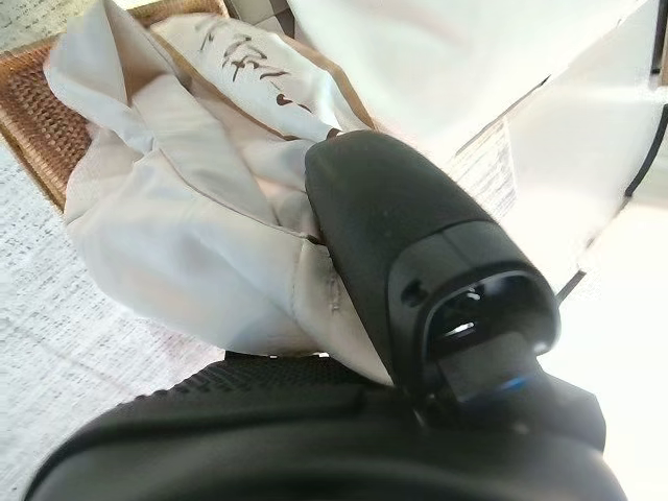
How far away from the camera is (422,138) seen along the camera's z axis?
0.557 m

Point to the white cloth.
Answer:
(176,218)

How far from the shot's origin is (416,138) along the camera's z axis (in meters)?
0.557

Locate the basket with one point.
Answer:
(43, 124)
